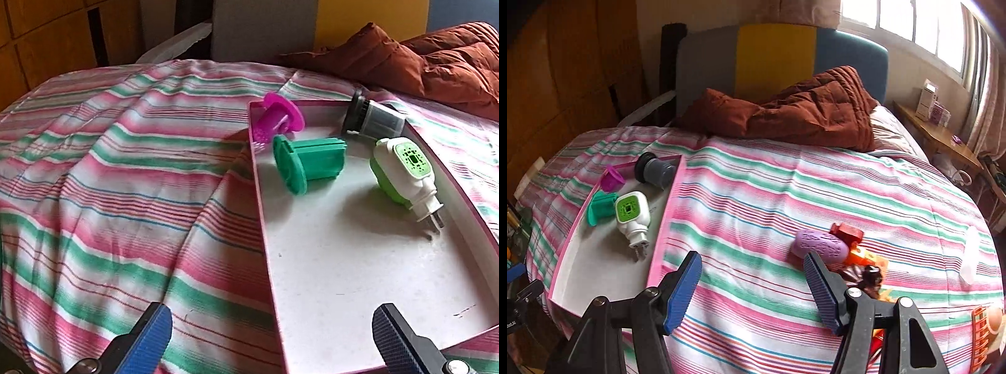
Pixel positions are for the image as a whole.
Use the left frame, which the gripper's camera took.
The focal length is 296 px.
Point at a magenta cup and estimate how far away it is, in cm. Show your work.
Position in the image: (277, 116)
Edge pixels: (251, 124), (297, 107)
Size in pixels = √((297 − 251)² + (124 − 107)²) = 49 px
True size ≈ 5.2 cm
Distance = focal length × true size ÷ size in pixels = 296 × 5.2 ÷ 49 = 31.4 cm
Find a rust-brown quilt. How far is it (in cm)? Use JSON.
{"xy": [430, 68], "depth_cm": 43.3}
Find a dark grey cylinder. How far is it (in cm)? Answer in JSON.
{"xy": [371, 116], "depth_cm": 29.5}
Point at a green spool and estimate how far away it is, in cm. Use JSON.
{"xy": [307, 162], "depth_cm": 25.3}
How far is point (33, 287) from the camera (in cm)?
18.4
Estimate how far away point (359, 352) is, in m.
0.171
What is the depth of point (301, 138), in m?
0.324
